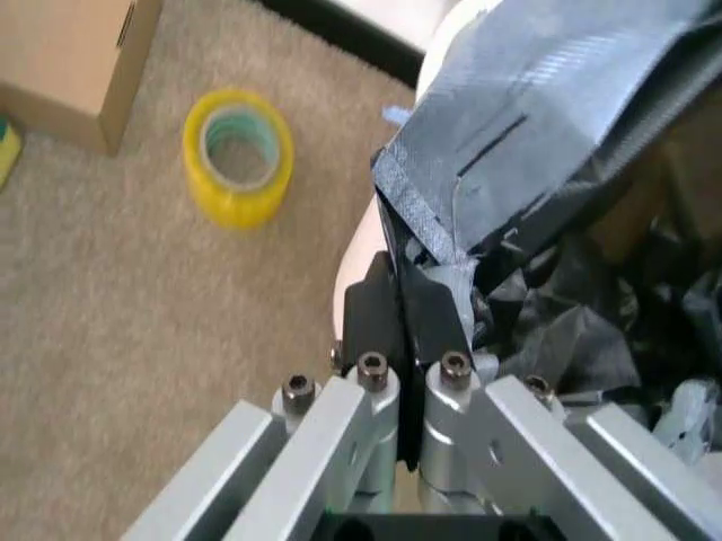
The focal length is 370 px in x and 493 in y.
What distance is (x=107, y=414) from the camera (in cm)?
34.5

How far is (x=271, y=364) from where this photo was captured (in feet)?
1.35

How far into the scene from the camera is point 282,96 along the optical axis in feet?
1.68

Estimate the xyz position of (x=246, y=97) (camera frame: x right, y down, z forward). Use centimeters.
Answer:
(-13.6, -15.8, 43.8)

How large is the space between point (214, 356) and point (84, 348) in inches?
4.72

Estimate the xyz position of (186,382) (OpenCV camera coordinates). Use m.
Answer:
(-0.179, 0.086, 0.376)

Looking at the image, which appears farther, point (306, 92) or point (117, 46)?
point (306, 92)

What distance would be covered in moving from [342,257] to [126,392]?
261 mm

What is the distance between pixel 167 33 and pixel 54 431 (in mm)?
369

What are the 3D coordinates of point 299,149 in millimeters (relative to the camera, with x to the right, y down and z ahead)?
(-81, -126, 498)

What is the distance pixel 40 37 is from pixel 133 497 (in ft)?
1.13

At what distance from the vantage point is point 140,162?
416 millimetres

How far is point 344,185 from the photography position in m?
0.51

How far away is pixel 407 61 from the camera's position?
57.3 centimetres

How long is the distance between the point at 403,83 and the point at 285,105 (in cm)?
20.6

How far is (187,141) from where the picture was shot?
0.40 metres

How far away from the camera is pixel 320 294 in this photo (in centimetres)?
45.6

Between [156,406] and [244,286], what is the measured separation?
0.13 metres

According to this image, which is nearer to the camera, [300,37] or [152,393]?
[152,393]

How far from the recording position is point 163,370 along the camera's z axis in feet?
1.22

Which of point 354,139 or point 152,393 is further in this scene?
point 354,139
